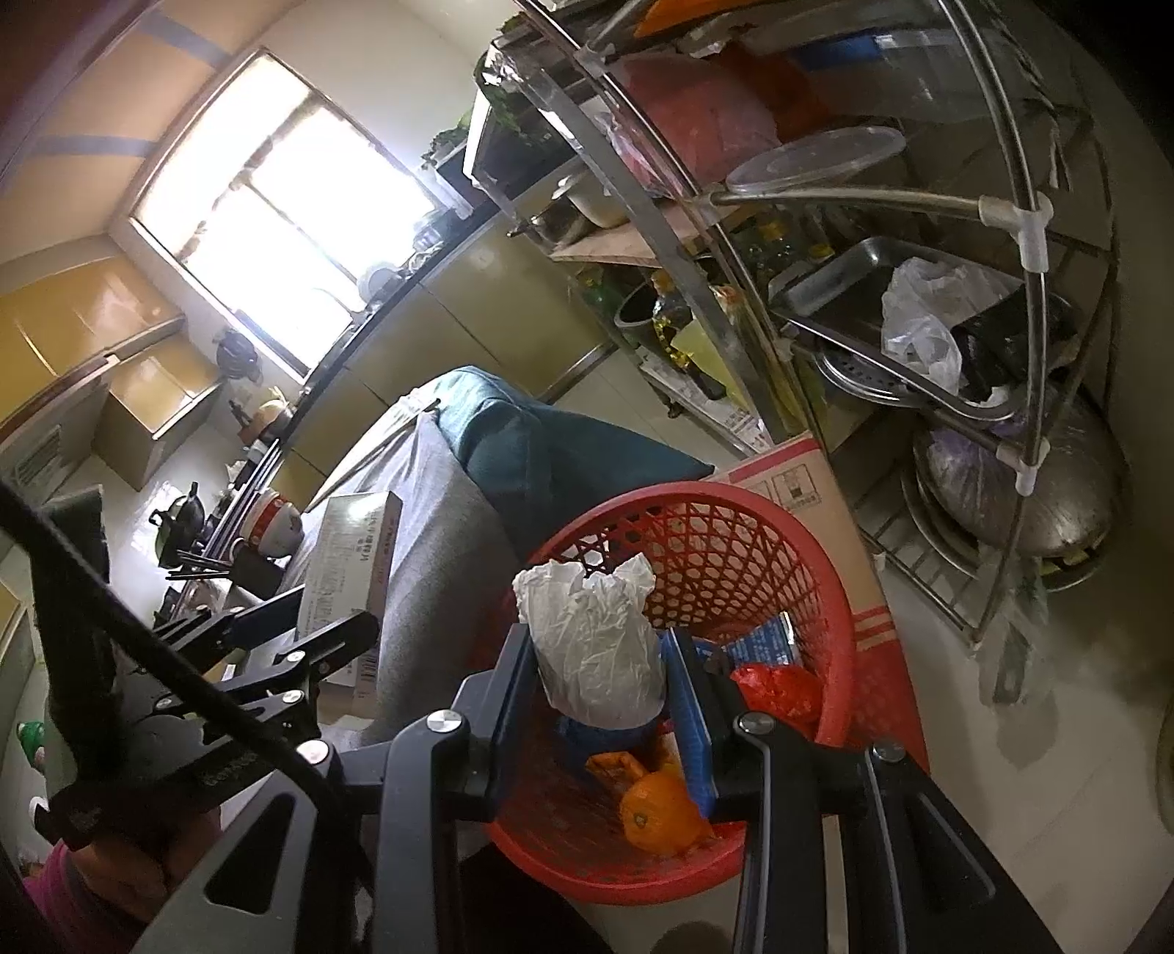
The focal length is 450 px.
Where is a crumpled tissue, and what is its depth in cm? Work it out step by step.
Position in the image: (595, 646)
Endpoints: (534, 650), (657, 638)
Apparent size = sqrt((657 - 534)**2 + (650 - 638)**2) = 124 px
Actual size ~ 3.2 cm
Distance from the camera = focal length * actual size / apparent size = 450 * 3.2 / 124 = 11.6 cm
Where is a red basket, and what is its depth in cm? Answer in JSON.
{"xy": [822, 588], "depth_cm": 18.1}
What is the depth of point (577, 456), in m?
0.445
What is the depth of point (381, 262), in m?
1.414
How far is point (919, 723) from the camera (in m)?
0.213
